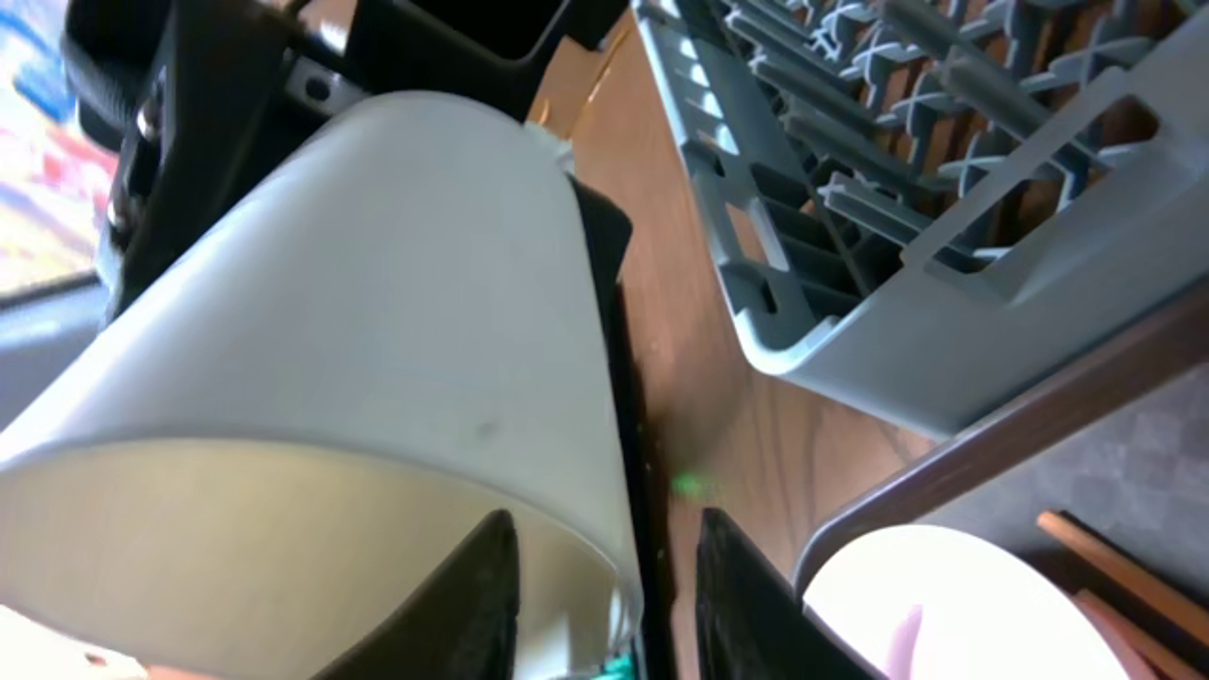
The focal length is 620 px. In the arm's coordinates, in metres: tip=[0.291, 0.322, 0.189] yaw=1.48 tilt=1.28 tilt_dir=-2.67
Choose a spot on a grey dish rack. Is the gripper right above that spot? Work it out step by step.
Grey dish rack: at (934, 271)
Where the gripper would land: (1188, 623)
Offset right in the image ≈ 0.007 m (measured in the arm's xy plane; from this camera angle, the point appears left of the landing spot)
Offset up in the image ≈ 0.091 m
Image right, in the arm's axes = (cos(yaw), sin(yaw)) = (cos(1.48), sin(1.48)) = (0.091, 0.996)
Image up, in the arm's axes = (-sin(yaw), cos(yaw)) = (-0.996, 0.091)
Move = offset right * image right + offset up * image up = 0.007 * (0.091, 0.996) + 0.091 * (-0.996, 0.091) = (-0.090, 0.015) m
Goal = tip + move = (0.291, 0.322) + (-0.090, 0.015) = (0.201, 0.337) m
Distance to move = sqrt((-0.090)^2 + 0.015^2) = 0.091 m
Lined up (within 0.02 m)? 0.091 >= 0.02, so no
